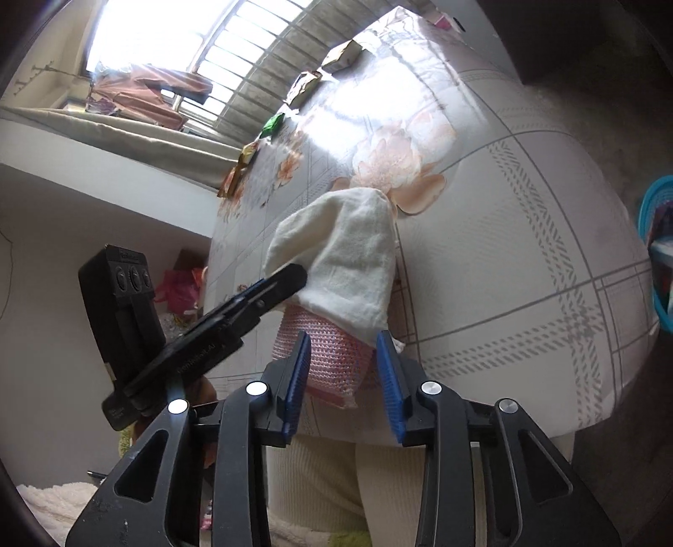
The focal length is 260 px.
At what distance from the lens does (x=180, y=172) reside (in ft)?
3.61

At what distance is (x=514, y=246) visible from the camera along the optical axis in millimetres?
114

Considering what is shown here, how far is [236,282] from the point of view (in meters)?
0.39

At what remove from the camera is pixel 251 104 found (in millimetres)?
1751

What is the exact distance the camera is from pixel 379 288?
14.2cm

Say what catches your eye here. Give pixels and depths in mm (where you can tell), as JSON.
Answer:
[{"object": "blue basket", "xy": [656, 253]}, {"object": "cloth", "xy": [345, 261], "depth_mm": 152}]

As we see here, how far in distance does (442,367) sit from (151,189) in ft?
4.47

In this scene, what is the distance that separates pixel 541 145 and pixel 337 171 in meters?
0.20

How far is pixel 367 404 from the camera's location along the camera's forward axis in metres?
0.16

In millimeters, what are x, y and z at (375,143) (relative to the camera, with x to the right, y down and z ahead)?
(29, -125, 221)

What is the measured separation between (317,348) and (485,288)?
10.3 centimetres

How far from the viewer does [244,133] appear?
202.0 cm

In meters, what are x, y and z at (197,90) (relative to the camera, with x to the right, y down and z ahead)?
(-1.080, -1.361, 1.297)

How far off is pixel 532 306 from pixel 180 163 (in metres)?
1.51

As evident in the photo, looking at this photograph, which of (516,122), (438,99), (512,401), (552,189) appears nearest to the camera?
(512,401)

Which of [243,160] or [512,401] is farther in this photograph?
[243,160]

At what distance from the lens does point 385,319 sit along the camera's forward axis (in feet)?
0.46

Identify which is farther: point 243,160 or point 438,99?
point 243,160
